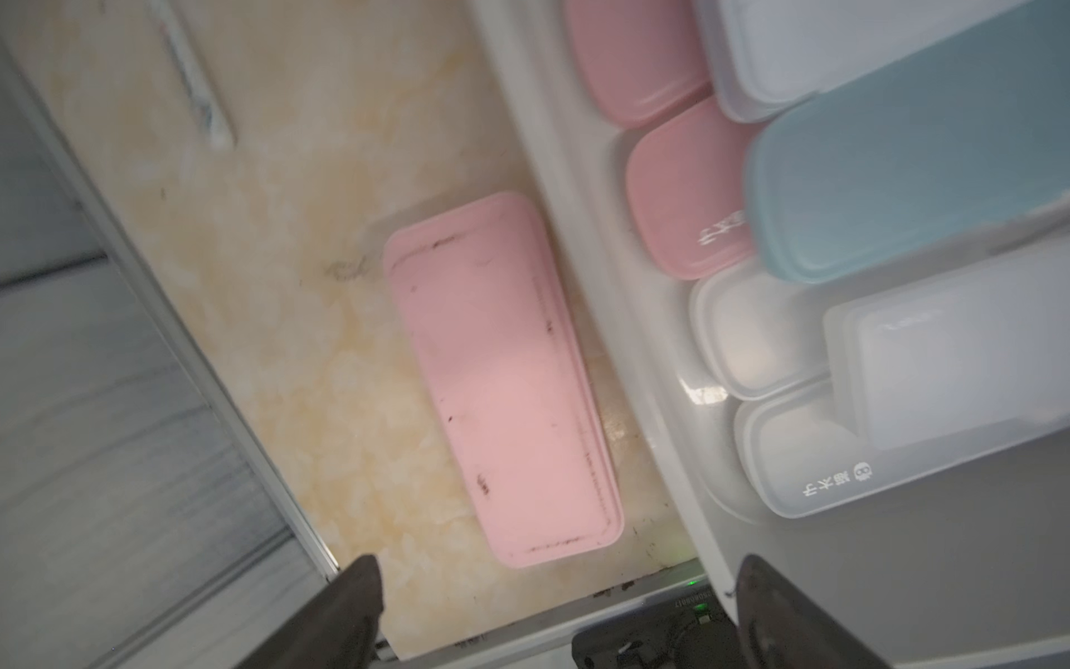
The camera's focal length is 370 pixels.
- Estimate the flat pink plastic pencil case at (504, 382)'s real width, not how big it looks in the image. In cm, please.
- Best guess: 8.9 cm.
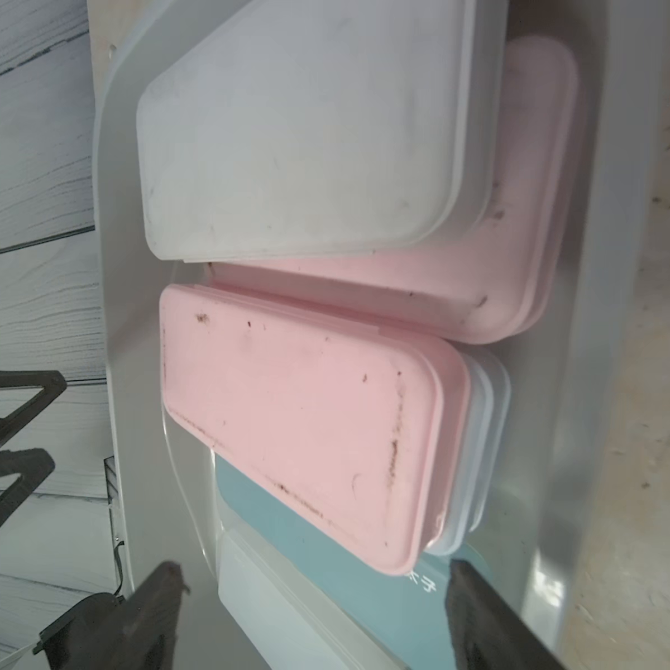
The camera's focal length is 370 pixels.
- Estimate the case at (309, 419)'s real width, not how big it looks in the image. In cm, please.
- Best guess: 9.1 cm.
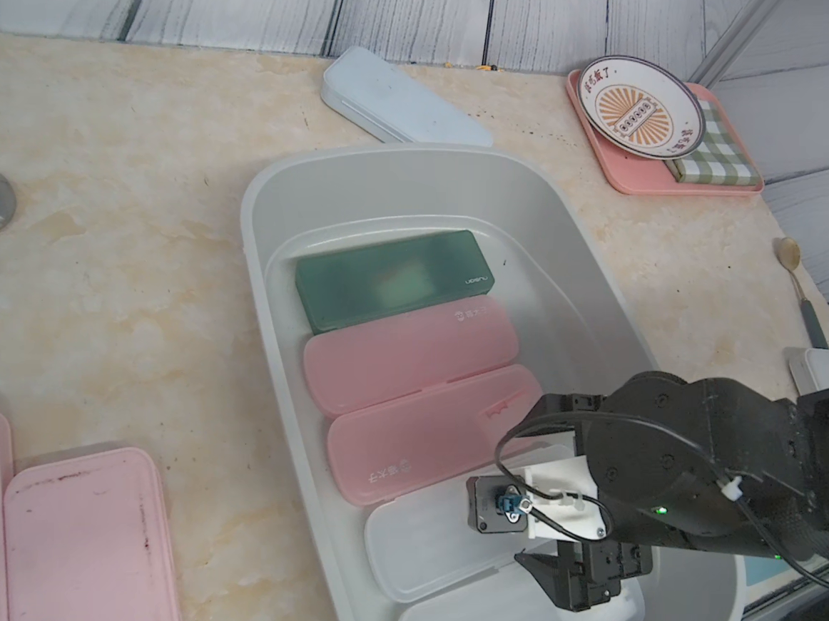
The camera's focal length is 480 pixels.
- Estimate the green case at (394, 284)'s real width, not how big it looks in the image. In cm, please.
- Best guess: 7.2 cm.
